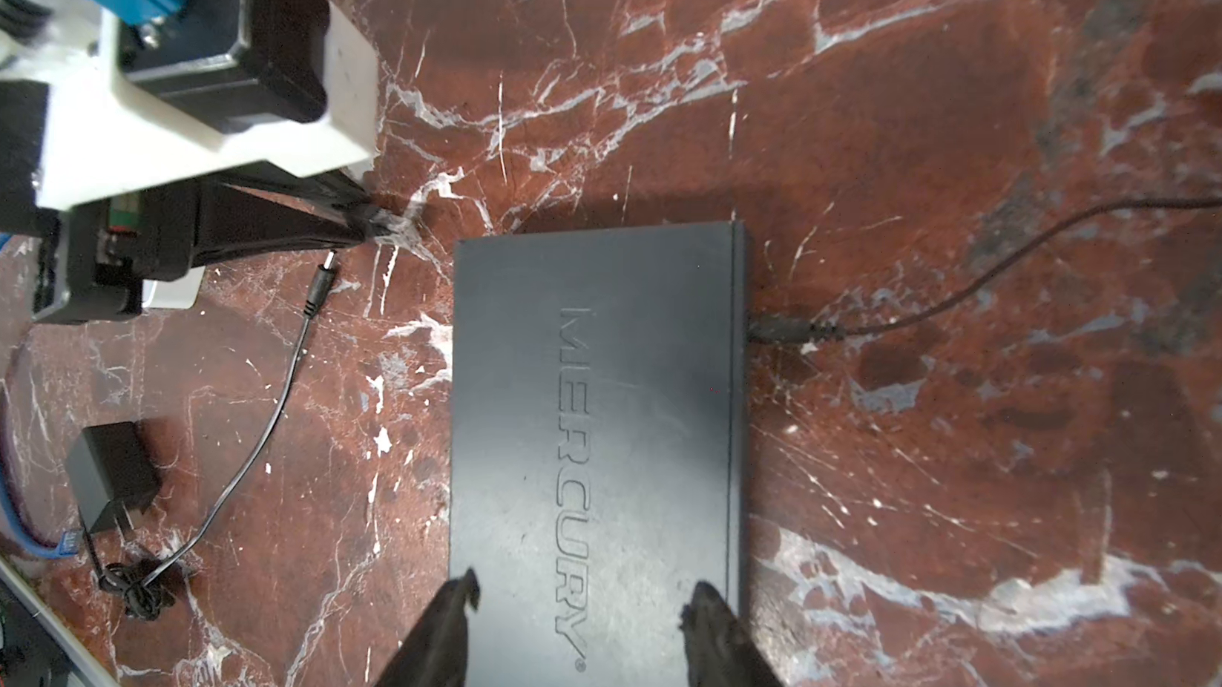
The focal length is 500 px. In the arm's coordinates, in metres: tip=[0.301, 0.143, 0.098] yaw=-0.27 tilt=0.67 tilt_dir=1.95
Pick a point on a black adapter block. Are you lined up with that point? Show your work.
Black adapter block: pixel (110, 469)
Where the gripper would land if it went straight down: (657, 503)
Error right in the image: about -0.326 m
Error up in the image: about -0.021 m, after correcting for the viewing angle (in raw pixels, the point is above the landing spot)
Image right, in the arm's axes = (cos(yaw), sin(yaw)) = (cos(-0.27), sin(-0.27)) = (0.964, -0.267)
Image up, in the arm's axes = (-sin(yaw), cos(yaw)) = (0.267, 0.964)
Move = error right * image right + error up * image up = -0.326 * (0.964, -0.267) + (-0.021) * (0.267, 0.964) = (-0.320, 0.067) m
Goal = tip + move = (0.301, 0.143) + (-0.320, 0.067) = (-0.019, 0.210) m
Length of the move = sqrt((-0.320)^2 + 0.067^2) = 0.327 m
Lined up (within 0.02 m)? 0.327 >= 0.02, so no
